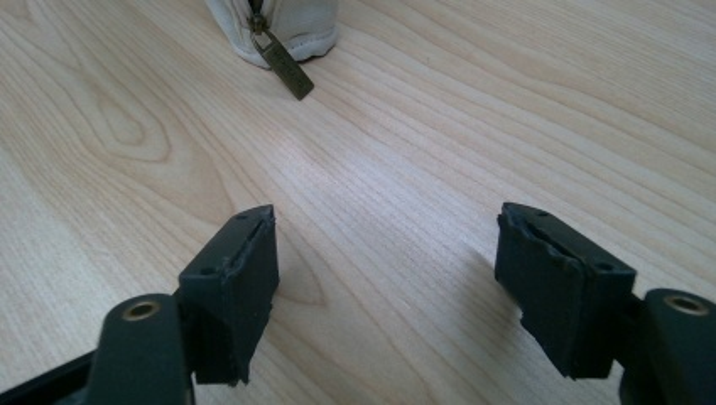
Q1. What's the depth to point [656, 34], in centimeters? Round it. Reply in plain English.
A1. The distance from the camera to point [656, 34] is 16 centimeters.

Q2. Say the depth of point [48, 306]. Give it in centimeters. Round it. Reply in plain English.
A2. The z-distance from the camera to point [48, 306] is 10 centimeters.

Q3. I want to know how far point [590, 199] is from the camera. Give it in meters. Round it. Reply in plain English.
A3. Seen from the camera, point [590, 199] lies at a depth of 0.12 meters.

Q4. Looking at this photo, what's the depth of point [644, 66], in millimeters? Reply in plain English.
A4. The range from the camera to point [644, 66] is 152 millimeters.

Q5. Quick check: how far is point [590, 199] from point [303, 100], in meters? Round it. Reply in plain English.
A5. Point [303, 100] lies at a distance from point [590, 199] of about 0.11 meters.

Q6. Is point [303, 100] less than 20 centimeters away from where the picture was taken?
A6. yes

